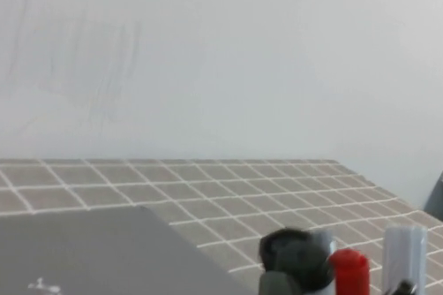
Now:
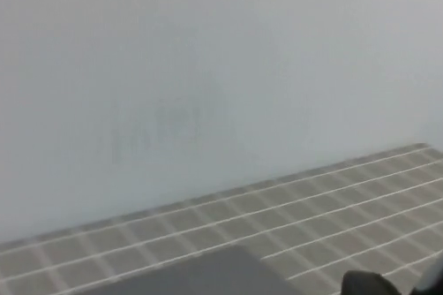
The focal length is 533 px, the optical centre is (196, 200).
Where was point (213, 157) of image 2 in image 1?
[120, 113]
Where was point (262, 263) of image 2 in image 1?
[169, 228]
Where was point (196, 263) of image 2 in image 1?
[86, 216]
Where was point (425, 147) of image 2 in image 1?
[335, 163]
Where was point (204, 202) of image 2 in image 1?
[103, 164]
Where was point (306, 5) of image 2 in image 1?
out of view
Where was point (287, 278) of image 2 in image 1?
[196, 246]
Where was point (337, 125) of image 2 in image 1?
[256, 114]
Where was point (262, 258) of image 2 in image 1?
[170, 223]
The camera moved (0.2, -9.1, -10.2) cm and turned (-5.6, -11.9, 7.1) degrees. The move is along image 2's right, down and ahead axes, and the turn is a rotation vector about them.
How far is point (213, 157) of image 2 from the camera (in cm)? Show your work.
Match in image 1: (120, 113)
Lens distortion: small
With the camera's turn undone = (120, 113) rotated by (5.6, 11.9, -7.1) degrees = (217, 63)
Shift in y = 63 - 157 = -94 px
Pixels from centre = 63 - 200 = -137 px
Depth = (focal length · move down - pixels from centre · move ahead) / shift = (533 · (-9.1) - (-137) · (-10.2)) / (-94) = (-4850.3 - 1397.4) / (-94) = -6247.7 / (-94) = 66.5 cm
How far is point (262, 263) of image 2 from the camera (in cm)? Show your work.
Match in image 1: (169, 228)
Lens distortion: small
With the camera's turn undone = (169, 228) rotated by (5.6, 11.9, -7.1) degrees = (281, 172)
Shift in y = 172 - 263 = -91 px
Pixels from centre = 172 - 200 = -28 px
Depth = (focal length · move down - pixels from centre · move ahead) / shift = (533 · (-9.1) - (-28) · (-10.2)) / (-91) = (-4850.3 - 285.6) / (-91) = -5135.9 / (-91) = 56.4 cm
